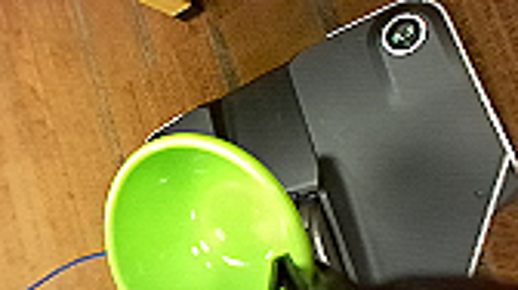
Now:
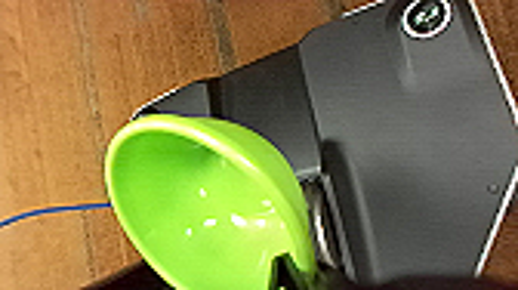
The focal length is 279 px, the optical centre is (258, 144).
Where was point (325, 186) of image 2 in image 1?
[322, 202]
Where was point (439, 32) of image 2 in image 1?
[417, 47]
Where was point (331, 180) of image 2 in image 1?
[328, 197]
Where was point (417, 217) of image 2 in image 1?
[411, 224]
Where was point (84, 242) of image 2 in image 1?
hidden
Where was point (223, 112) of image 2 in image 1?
[226, 133]
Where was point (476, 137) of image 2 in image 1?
[460, 145]
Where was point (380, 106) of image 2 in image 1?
[368, 121]
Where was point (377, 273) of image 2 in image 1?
[378, 278]
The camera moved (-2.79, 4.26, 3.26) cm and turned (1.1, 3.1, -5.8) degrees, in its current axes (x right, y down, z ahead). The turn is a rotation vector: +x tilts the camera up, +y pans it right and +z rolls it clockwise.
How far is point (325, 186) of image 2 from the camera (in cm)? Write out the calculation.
Same point in image 1: (322, 202)
Lens distortion: small
Without the rotation = (322, 202) rotated by (-1.1, -3.1, 5.8) degrees = (300, 212)
Parallax in y = 212 − 186 = 26 px
Pixels from centre = 212 − 144 = 68 px
Depth = (focal length × move down − pixels from centre × move ahead) ÷ parallax = (279 × 4.26 − 68 × 3.26) ÷ 26 = (1188.54 − 221.68) ÷ 26 = 966.86 ÷ 26 = 37.2 cm
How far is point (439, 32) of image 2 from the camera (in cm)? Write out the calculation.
Same point in image 1: (417, 47)
Lens distortion: small
Without the rotation = (417, 47) rotated by (-1.1, -3.1, 5.8) degrees = (405, 71)
Parallax in y = 71 − 32 = 39 px
Pixels from centre = 71 − 144 = -73 px
Depth = (focal length × move down − pixels from centre × move ahead) ÷ parallax = (279 × 4.26 − (-73) × 3.26) ÷ 39 = (1188.54 − (-237.98)) ÷ 39 = 1426.52 ÷ 39 = 36.6 cm
